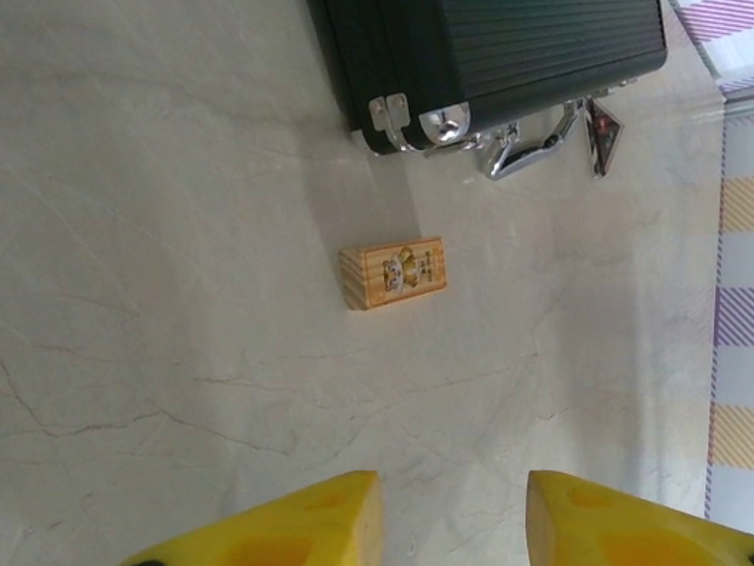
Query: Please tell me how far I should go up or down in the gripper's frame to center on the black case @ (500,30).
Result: up: 0.067 m
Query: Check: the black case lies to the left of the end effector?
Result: no
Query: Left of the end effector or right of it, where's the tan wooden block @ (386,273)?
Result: left
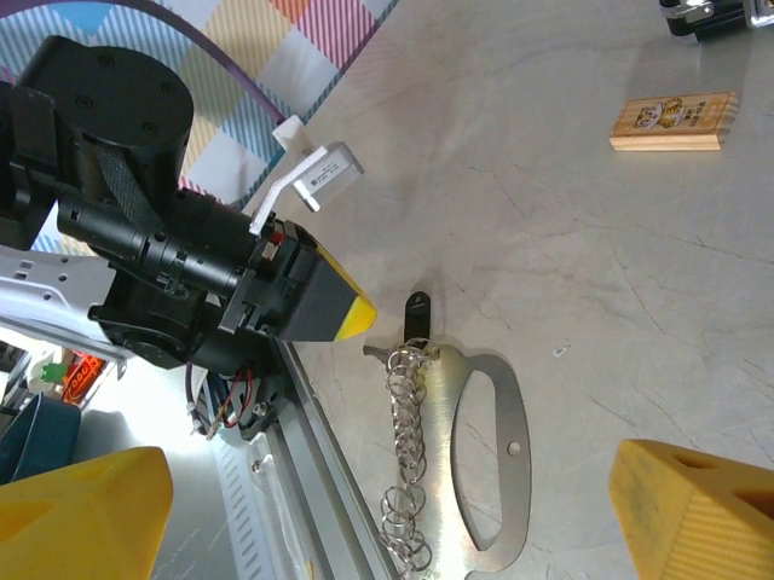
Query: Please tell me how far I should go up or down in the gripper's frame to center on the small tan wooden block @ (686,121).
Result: up: 0.041 m
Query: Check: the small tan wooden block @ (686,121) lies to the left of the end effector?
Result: no
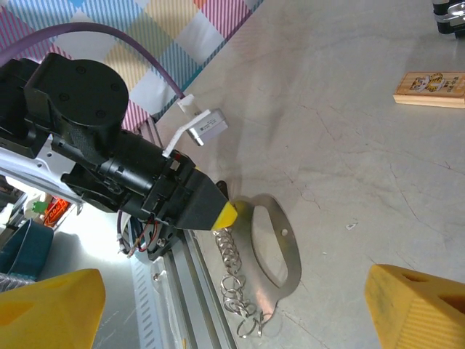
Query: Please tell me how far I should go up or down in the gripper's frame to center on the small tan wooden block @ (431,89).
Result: up: 0.029 m
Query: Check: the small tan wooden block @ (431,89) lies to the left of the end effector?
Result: no
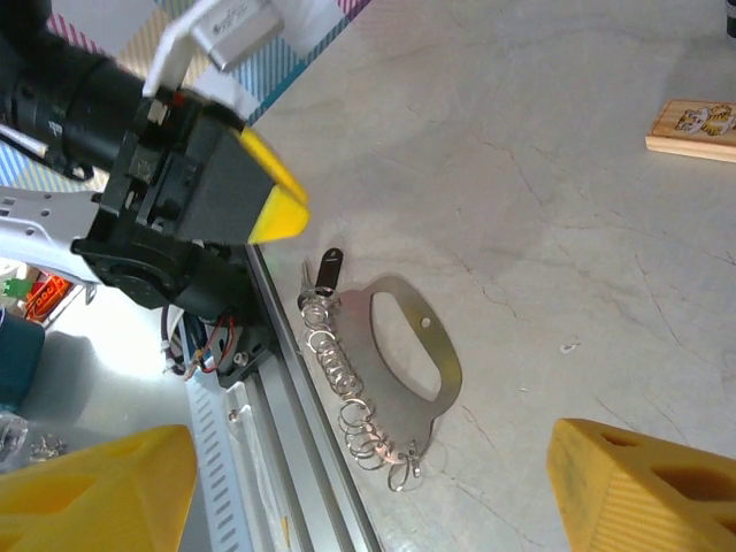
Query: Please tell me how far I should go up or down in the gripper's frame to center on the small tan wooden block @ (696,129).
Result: up: 0.035 m
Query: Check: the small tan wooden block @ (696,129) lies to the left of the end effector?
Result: no
